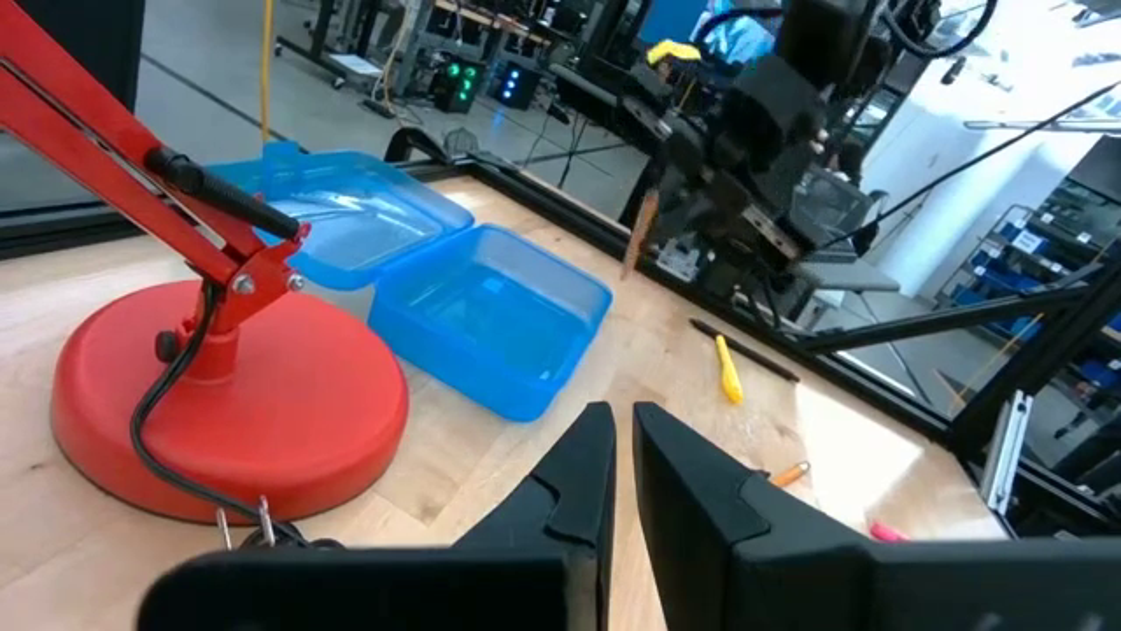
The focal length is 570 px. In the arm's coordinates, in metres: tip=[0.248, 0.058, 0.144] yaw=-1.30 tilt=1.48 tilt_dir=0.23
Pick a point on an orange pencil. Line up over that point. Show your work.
Orange pencil: pixel (799, 470)
Where the gripper would land: below the picture
Offset right in the picture ≈ 0.279 m
Offset up in the picture ≈ 0.286 m
Picture right, in the arm's axes = (cos(yaw), sin(yaw)) = (cos(-1.30), sin(-1.30)) = (0.267, -0.964)
Picture up, in the arm's axes = (-sin(yaw), cos(yaw)) = (0.964, 0.267)
Move = offset right × picture right + offset up × picture up = 0.279 × (0.267, -0.964) + 0.286 × (0.964, 0.267) = (0.350, -0.193) m
Target = tip + move = (0.248, 0.058) + (0.350, -0.193) = (0.598, -0.135) m
Distance to move = √(0.350² + (-0.193)²) = 0.400 m
Lined up to begin with (within 0.02 m)? 0.400 ≥ 0.02, so no
